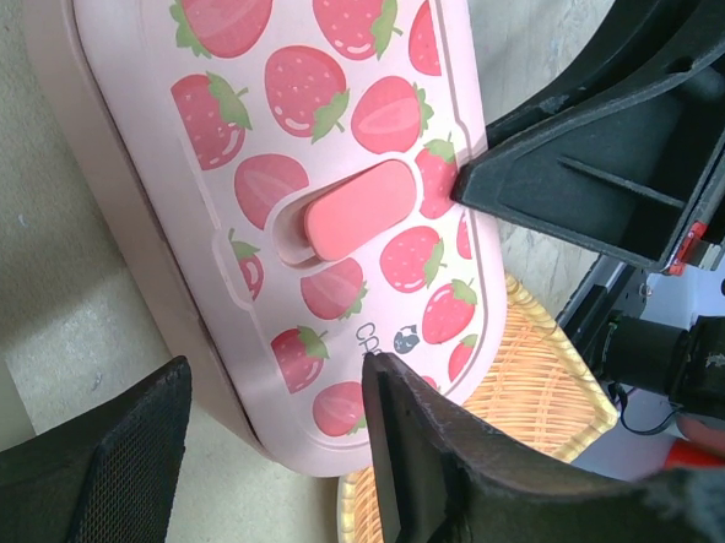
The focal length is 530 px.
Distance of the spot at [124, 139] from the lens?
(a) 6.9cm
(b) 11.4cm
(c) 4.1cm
b
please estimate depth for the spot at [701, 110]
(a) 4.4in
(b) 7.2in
b
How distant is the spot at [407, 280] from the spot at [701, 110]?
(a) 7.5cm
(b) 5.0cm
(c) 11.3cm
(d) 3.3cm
c
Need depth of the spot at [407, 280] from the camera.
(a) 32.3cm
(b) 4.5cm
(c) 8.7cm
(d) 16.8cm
d
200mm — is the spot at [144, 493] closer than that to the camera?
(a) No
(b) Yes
b
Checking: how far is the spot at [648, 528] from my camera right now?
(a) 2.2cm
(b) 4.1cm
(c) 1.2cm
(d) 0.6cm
b
